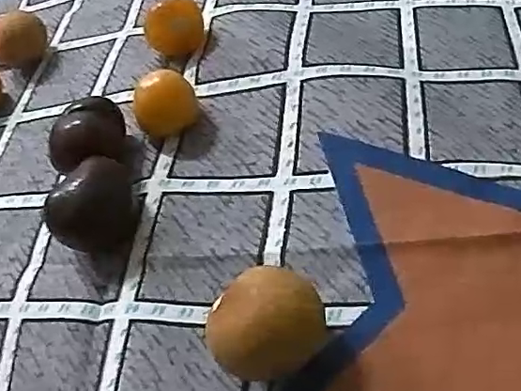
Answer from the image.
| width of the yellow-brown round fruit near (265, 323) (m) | 0.03 |
